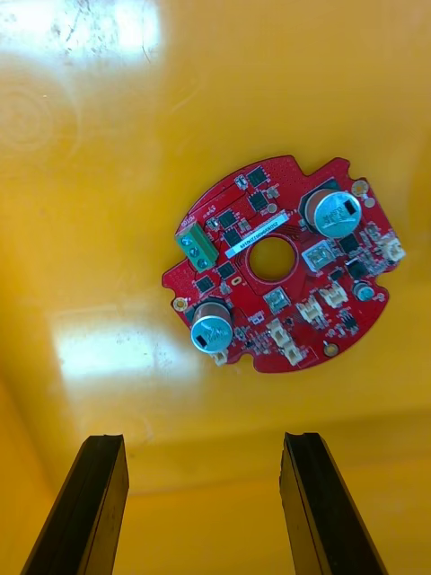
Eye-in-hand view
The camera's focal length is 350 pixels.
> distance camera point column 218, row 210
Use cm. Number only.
14
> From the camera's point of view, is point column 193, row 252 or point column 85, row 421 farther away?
point column 85, row 421
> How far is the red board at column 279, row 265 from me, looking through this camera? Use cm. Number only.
15
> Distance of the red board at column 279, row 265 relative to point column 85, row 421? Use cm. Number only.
13
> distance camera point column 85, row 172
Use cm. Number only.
13
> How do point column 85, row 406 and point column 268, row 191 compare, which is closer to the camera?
point column 268, row 191
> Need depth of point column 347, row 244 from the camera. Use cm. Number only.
14
